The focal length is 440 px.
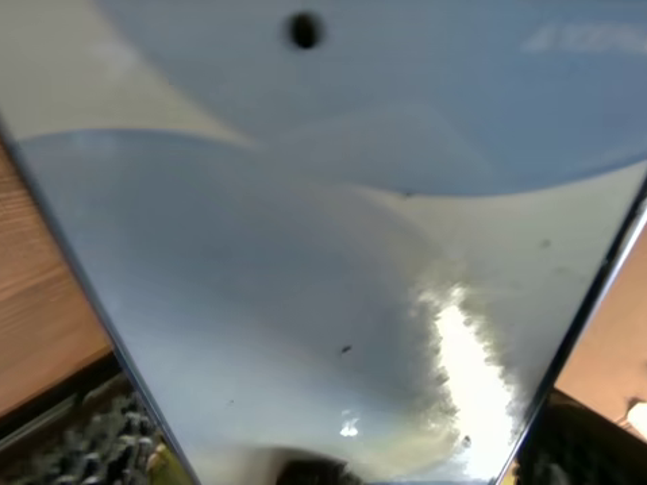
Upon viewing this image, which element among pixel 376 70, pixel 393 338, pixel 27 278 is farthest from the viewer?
pixel 27 278

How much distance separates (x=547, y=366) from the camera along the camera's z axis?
0.075 meters

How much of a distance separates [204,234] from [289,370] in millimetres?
31

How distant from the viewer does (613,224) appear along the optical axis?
0.060 m

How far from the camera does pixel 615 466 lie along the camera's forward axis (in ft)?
0.205

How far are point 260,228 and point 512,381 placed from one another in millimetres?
53

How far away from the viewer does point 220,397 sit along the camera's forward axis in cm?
8.5

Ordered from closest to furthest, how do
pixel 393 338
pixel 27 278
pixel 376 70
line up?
pixel 376 70 < pixel 393 338 < pixel 27 278

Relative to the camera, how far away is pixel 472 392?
0.264 ft

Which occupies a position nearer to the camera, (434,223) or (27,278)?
(434,223)

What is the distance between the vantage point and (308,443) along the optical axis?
0.092 m

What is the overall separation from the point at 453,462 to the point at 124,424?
67 mm

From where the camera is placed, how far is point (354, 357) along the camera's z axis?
0.077 metres

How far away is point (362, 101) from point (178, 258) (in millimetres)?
36

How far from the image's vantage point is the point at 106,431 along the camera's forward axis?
0.256 ft

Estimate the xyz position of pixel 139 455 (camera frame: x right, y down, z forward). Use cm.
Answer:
(-3.7, 4.4, 9.1)

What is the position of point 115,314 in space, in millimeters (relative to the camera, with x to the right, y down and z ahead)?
(-35, 12, 75)

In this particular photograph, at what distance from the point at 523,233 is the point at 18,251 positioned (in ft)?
1.009

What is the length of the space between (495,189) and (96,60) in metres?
0.053

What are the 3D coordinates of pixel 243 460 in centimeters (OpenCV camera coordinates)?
(-1.7, 4.7, 9.5)

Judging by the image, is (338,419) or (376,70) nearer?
(376,70)

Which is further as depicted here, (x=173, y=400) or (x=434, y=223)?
(x=173, y=400)

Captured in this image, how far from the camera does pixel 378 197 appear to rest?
6.1 centimetres
